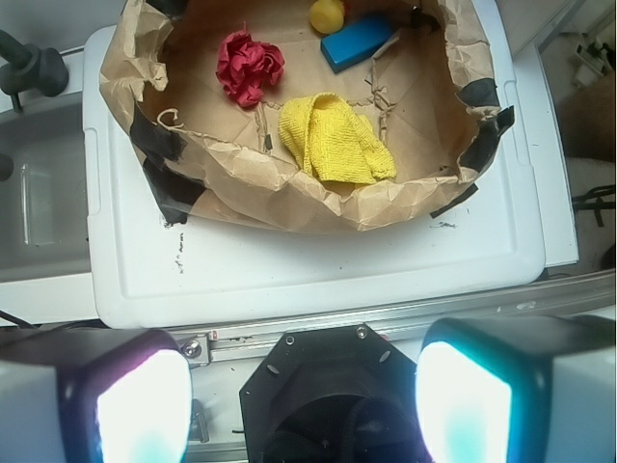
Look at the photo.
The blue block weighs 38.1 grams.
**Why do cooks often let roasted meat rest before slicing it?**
Resting helps the meat hold on to more of its juices when it is cut.

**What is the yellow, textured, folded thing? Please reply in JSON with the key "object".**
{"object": "cloth"}

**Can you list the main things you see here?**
Paper bag, yellow cloth, crumpled red item, blue block, small yellow object, white surface, sink, gripper

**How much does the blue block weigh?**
38.1 grams

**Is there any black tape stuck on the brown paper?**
Yes, there are pieces of black tape on the brown paper.

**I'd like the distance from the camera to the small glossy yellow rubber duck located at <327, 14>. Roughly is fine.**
About 265 millimeters.

